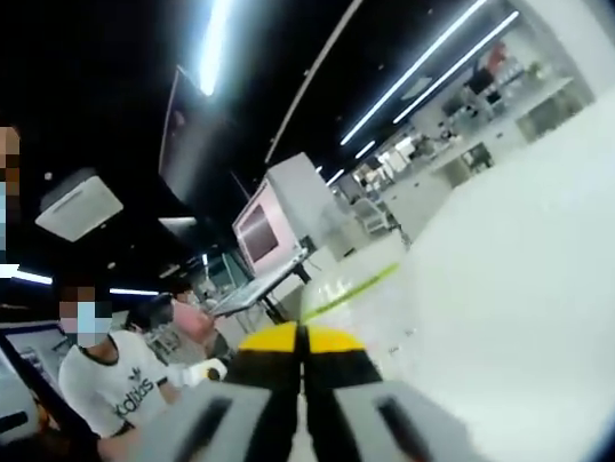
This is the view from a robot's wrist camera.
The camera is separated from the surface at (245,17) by 144.9 centimetres.
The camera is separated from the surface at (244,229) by 89.2 centimetres.
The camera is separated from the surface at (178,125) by 66.7 centimetres.
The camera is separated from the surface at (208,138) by 63.2 centimetres.
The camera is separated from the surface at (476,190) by 69.3 centimetres.
